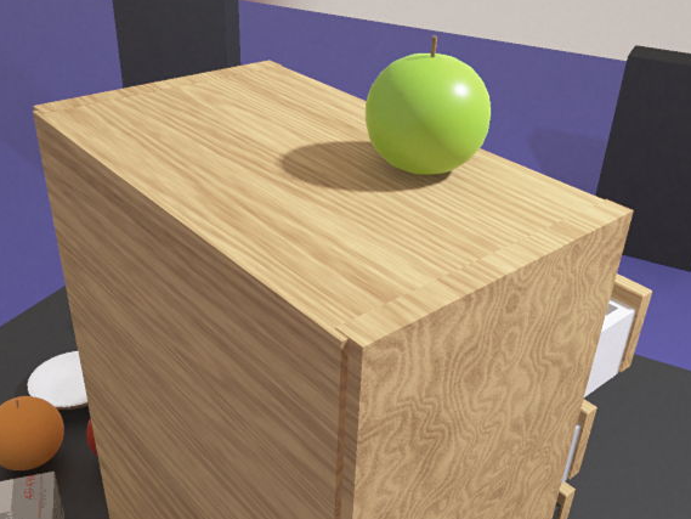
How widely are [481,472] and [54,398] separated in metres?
0.635

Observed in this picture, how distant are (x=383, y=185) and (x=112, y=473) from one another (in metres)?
0.356

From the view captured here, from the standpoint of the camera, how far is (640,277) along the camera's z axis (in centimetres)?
234.5

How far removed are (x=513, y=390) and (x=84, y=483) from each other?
0.555m

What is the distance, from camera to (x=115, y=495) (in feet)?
1.983

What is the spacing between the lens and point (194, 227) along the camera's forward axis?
34.0 centimetres

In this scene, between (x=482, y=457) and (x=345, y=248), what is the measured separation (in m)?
0.133

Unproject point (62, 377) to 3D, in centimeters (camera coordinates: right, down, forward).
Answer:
(-34.0, 14.1, 89.6)

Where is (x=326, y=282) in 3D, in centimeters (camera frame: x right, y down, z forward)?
(-0.8, 0.9, 30.4)

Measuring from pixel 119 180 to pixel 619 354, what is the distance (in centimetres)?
34.7

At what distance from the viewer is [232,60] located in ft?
6.145

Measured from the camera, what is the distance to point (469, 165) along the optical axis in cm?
41.1

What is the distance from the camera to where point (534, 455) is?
41.9cm

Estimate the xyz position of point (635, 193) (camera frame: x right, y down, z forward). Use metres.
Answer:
(0.915, -0.207, 2.351)

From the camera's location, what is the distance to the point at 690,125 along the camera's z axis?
218.8 cm

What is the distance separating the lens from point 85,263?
473mm

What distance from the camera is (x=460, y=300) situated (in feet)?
0.978
